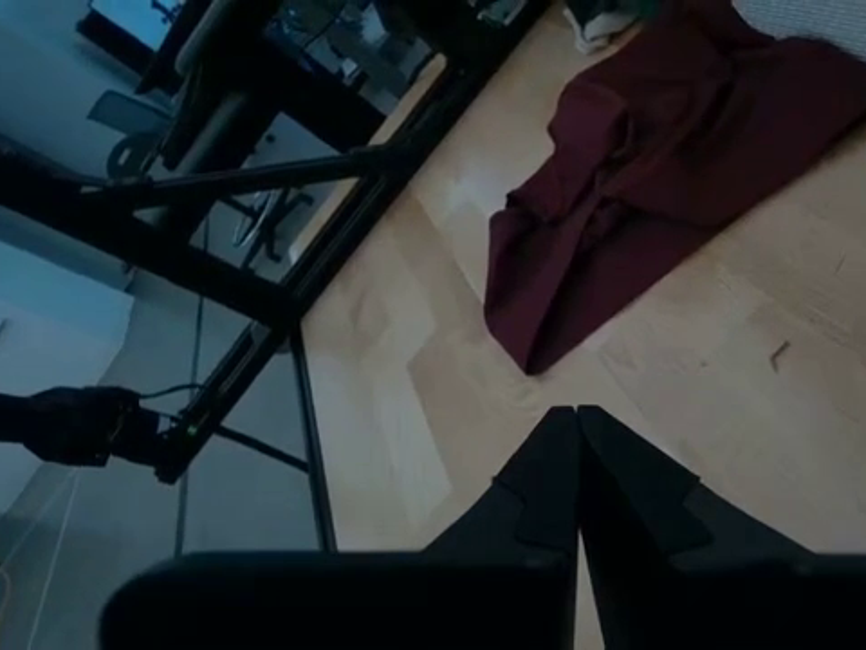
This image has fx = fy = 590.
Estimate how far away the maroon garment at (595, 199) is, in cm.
35.3
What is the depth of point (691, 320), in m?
0.309
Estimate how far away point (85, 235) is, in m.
0.548
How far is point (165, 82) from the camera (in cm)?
96.7
